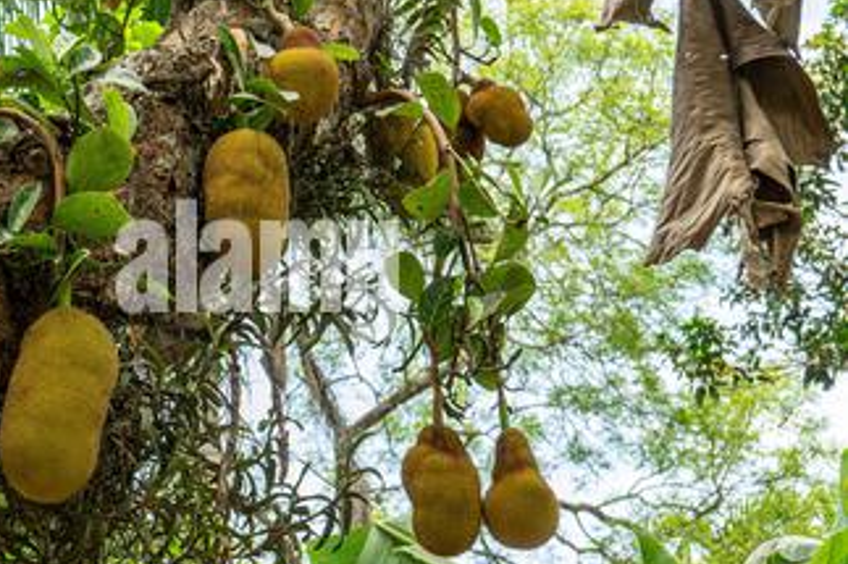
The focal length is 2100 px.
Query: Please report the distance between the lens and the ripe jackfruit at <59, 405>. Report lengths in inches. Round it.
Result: 144 in
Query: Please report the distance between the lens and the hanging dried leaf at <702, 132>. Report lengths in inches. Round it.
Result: 193 in
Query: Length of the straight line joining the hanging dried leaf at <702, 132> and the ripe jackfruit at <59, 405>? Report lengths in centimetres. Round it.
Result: 194 cm
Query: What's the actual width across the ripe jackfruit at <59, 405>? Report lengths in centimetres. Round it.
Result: 17 cm
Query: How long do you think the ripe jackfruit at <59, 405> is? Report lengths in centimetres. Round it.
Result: 34 cm
